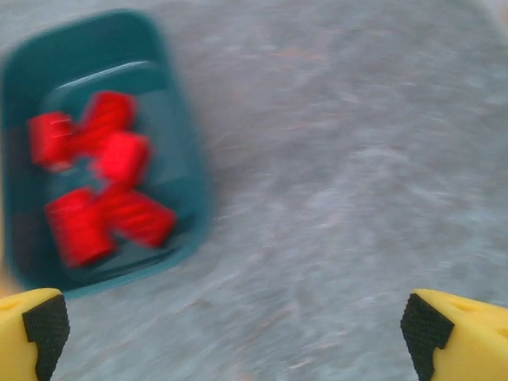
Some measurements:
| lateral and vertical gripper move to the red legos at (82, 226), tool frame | left: 130 mm, then down: 92 mm |
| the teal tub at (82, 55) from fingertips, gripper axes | left: 152 mm, then up: 35 mm, then forward: 290 mm |
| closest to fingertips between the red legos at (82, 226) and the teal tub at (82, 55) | the red legos |
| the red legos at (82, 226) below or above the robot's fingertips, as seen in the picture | above |
